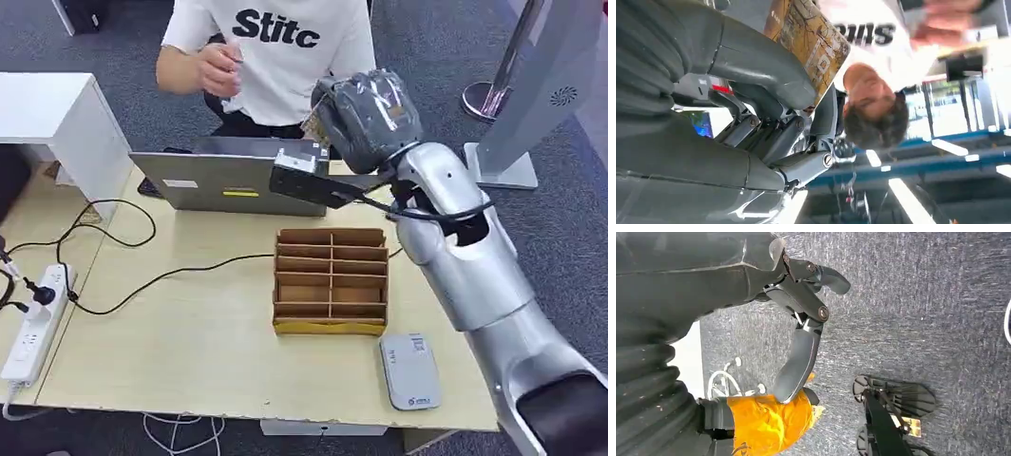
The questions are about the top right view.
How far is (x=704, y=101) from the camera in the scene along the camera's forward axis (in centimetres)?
124.6

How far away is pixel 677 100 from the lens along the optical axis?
1.131m
